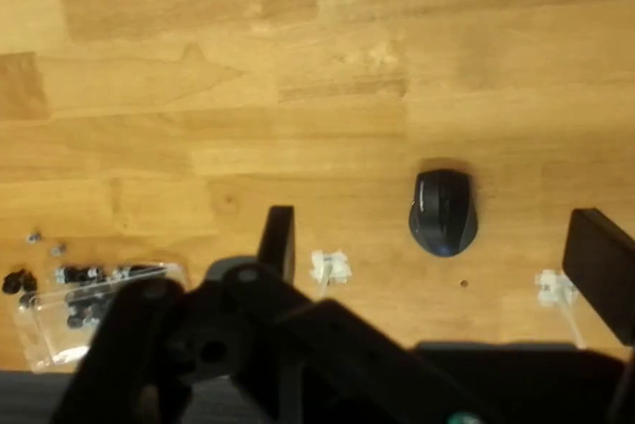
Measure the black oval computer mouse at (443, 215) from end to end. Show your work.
Actual size ≈ 9.2 cm
Edge pixels: (443, 168), (443, 257)
Size in pixels = 257 − 168 = 89 px
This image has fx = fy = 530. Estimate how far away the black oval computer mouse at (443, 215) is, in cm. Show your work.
Depth = focal length × actual size ÷ size in pixels = 530 × 9.2 ÷ 89 = 54.8 cm
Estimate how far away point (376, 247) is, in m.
0.601
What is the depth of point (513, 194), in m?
0.552
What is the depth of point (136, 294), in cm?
10.6
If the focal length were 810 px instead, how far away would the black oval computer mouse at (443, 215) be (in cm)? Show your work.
Depth = focal length × actual size ÷ size in pixels = 810 × 9.2 ÷ 89 = 83.7 cm
